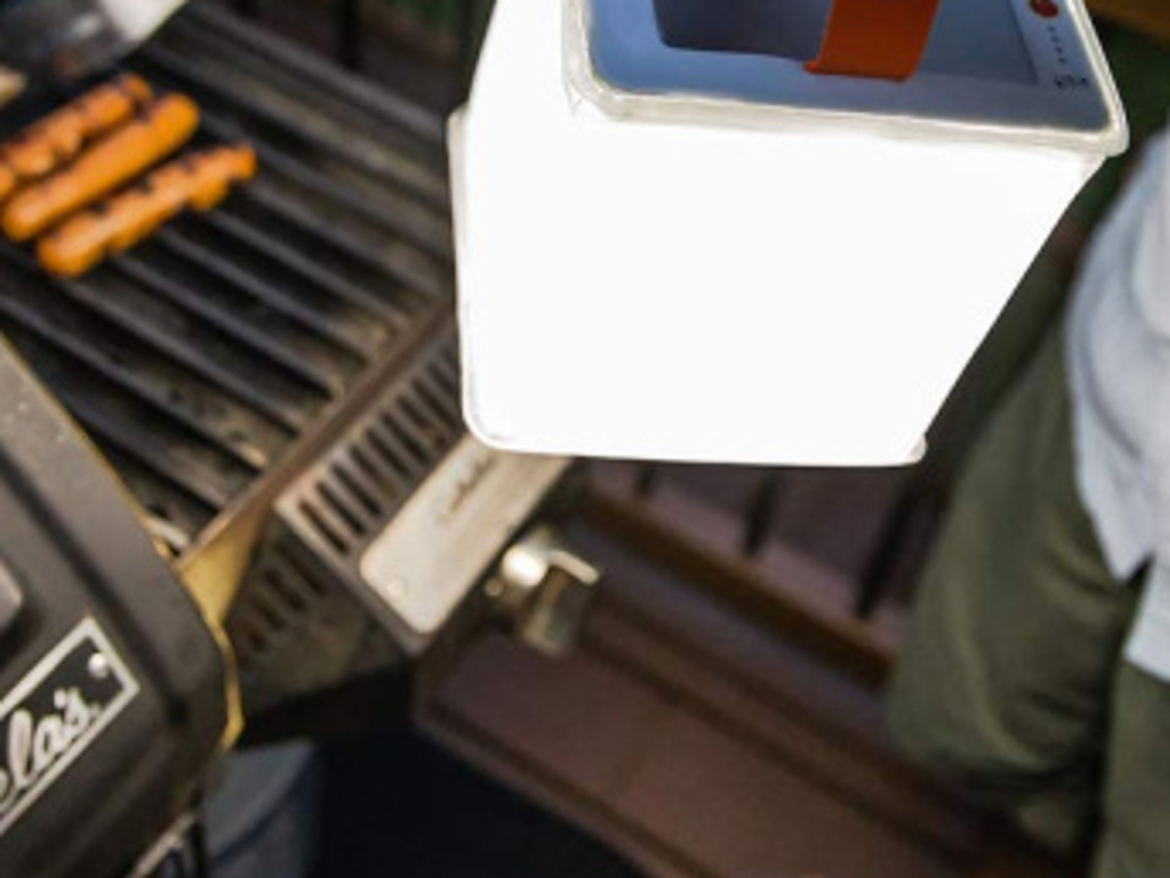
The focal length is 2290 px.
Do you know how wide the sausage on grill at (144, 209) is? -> It measures about 2.2 centimetres.
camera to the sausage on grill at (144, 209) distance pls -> It's about 103.4 centimetres away.
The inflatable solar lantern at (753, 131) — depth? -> Roughly 68.2 centimetres.
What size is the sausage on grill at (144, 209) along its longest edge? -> It's 10.9 centimetres long.
